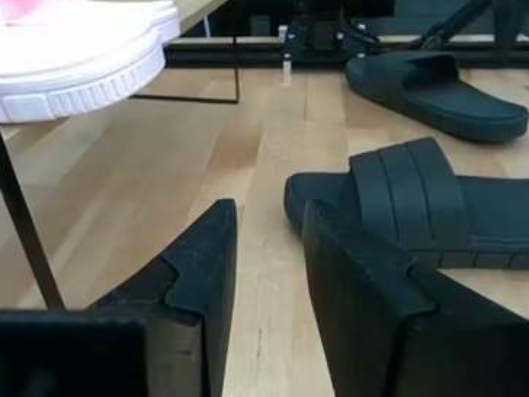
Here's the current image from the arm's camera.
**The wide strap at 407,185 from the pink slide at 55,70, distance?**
0.245 meters or so.

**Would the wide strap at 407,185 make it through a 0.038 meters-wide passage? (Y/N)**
N

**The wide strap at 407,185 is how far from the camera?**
Approximately 0.332 meters.

